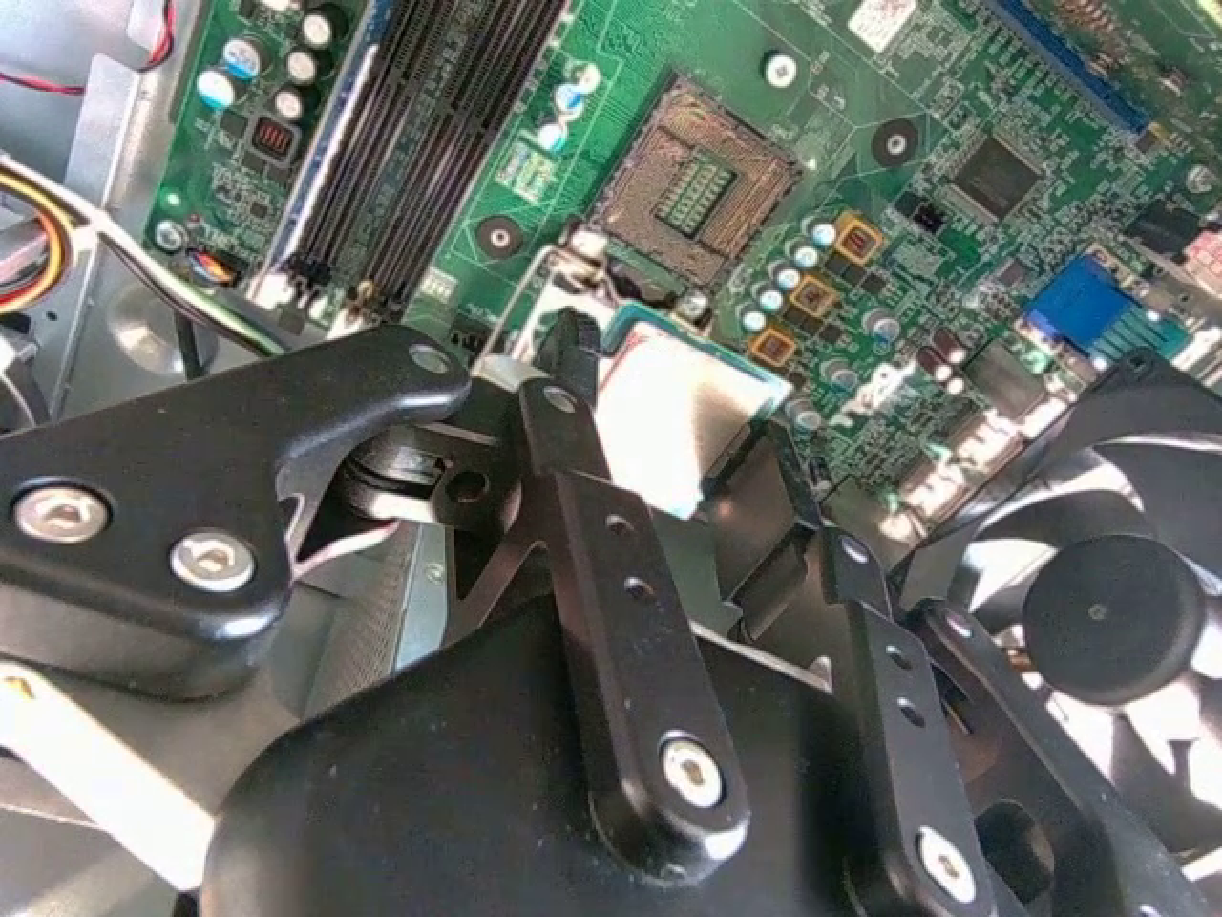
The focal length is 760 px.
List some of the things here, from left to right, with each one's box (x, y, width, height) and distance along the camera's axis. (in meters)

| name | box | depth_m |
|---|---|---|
| yellow black wire bundle | [0, 155, 288, 200] | 0.172 |
| green motherboard | [149, 0, 1073, 506] | 0.196 |
| black cooling fan | [897, 353, 325, 499] | 0.162 |

